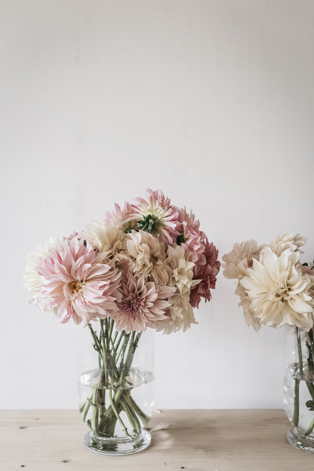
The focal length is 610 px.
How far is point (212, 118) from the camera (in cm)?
128.1
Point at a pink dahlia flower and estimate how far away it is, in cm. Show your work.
Pixel: (78, 283)
Endpoints: (49, 250), (106, 315)
Apparent span = √((106 − 49)² + (315 − 250)²) = 86 px
Physical span ≈ 14.0 cm
Depth = focal length × physical span / apparent span = 610 × 14.0 / 86 = 99.3 cm
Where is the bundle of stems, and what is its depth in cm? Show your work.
Pixel: (113, 383)
Endpoints: (111, 319), (113, 436)
Apparent span = √((113 − 111)² + (436 − 319)²) = 117 px
Physical span ≈ 20.9 cm
Depth = focal length × physical span / apparent span = 610 × 20.9 / 117 = 109.0 cm
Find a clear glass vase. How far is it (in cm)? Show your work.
Pixel: (115, 387)
Endpoints: (113, 321), (117, 454)
Apparent span = √((117 − 113)² + (454 − 321)²) = 133 px
Physical span ≈ 24.1 cm
Depth = focal length × physical span / apparent span = 610 × 24.1 / 133 = 110.5 cm
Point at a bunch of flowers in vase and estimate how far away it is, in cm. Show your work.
Pixel: (124, 302)
Endpoints: (98, 451), (148, 189)
Apparent span = √((148 − 98)² + (451 − 189)²) = 267 px
Physical span ≈ 46.0 cm
Depth = focal length × physical span / apparent span = 610 × 46.0 / 267 = 105.1 cm
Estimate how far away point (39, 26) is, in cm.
127.1
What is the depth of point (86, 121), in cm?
128.0
